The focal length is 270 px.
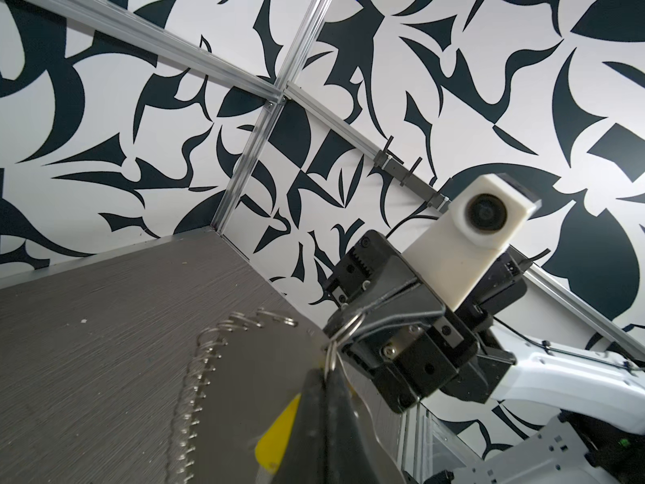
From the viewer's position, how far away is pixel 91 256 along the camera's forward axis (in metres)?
0.560

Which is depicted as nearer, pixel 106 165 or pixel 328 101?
pixel 106 165

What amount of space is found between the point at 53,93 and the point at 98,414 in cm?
41.4

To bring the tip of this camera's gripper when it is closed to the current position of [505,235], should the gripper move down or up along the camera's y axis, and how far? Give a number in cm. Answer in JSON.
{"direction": "up", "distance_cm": 5.0}

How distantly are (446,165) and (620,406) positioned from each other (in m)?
0.464

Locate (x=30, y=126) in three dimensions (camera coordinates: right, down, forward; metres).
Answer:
(-0.399, -0.147, 0.361)

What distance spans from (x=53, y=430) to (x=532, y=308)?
861 mm

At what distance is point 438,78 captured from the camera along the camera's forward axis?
58.6cm

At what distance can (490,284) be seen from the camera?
236 millimetres

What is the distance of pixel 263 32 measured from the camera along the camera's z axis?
22.10 inches

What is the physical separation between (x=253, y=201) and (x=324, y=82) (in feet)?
1.226

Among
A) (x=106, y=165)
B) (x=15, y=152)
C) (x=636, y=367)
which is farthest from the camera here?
(x=106, y=165)

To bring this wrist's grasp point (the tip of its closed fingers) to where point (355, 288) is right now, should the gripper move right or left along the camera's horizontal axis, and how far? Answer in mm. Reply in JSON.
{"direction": "right", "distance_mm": 26}

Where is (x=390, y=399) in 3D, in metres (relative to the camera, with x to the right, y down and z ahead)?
(0.043, 0.093, 0.175)

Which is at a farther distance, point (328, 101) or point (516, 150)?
point (328, 101)

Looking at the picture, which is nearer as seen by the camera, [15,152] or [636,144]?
[15,152]

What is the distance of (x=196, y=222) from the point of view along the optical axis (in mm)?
796

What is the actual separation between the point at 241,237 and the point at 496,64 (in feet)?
2.538

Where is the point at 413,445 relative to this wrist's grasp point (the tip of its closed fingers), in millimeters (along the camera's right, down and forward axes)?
(214, 397, 553)

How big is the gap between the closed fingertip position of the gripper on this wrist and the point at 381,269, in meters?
0.083

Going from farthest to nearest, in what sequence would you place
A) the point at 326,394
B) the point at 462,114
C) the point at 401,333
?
the point at 462,114 > the point at 401,333 > the point at 326,394

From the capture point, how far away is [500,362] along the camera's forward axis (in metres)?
0.275

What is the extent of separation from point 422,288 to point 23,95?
0.515 metres

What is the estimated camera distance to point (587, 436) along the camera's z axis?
33.7cm

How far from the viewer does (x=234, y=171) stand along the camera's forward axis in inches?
31.14

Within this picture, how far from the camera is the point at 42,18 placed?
306 mm

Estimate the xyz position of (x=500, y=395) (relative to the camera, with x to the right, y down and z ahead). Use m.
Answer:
(0.187, 0.151, 0.291)
